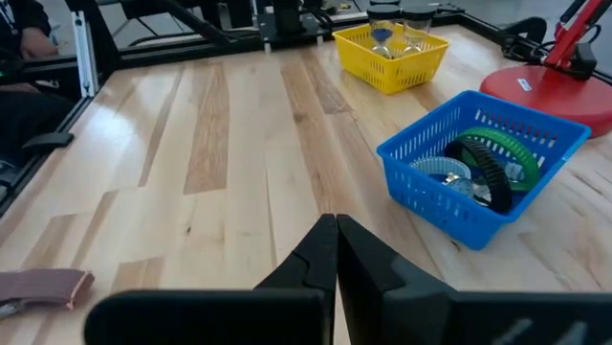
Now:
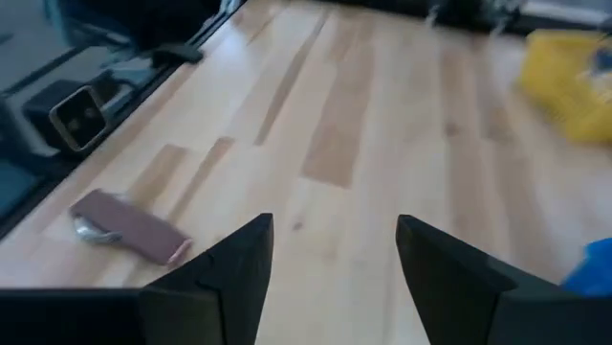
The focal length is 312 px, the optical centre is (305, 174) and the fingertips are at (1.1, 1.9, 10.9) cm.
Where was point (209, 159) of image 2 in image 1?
[99, 212]
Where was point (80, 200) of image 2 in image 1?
out of view
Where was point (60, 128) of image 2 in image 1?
out of view
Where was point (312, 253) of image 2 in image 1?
[204, 245]
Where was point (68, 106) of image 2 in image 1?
out of view
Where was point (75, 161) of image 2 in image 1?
out of view
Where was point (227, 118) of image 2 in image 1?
[108, 176]
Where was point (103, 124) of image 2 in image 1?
out of view
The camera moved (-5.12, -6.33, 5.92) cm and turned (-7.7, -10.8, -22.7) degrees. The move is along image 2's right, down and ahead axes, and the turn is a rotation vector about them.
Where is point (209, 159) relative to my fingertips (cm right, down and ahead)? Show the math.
Match in image 1: (99, 212)
Lens distortion: small
With the camera's turn undone = (99, 212) rotated by (7.7, 10.8, 22.7) degrees = (181, 105)
Disparity in y = 105 - 159 = -54 px
Pixels from centre = 105 - 174 = -69 px
Depth = (focal length · move down - pixels from centre · move ahead) / disparity = (312 · (-6.33) - (-69) · 5.92) / (-54) = (-1974.96 - (-408.48)) / (-54) = -1566.48 / (-54) = 29.0 cm
Right of the camera = (x - centre x) · depth / focal length = (209 - 305) · 29.0 / 312 = -8.9 cm
Down from the camera = (y - centre y) · depth / focal length = (159 - 174) · 29.0 / 312 = -1.4 cm
From the fingertips = (right, down, depth) - fingertips = (-8.9, -1.4, 29.0) - (1.1, 1.9, 10.9) = (-10.0, -3.3, 18.1) cm
Between the fingers? no
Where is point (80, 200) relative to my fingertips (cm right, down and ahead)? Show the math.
Match in image 1: out of view, so can't triangulate
Estimated depth ≈ 22.7 cm
Right of the camera ≈ -16.6 cm
Down from the camera ≈ 1.9 cm
From the fingertips = (right, down, depth) - fingertips = (-16.6, 1.9, 22.7) - (1.1, 1.9, 10.9) = (-17.7, 0.0, 11.8) cm
Between the fingers? no
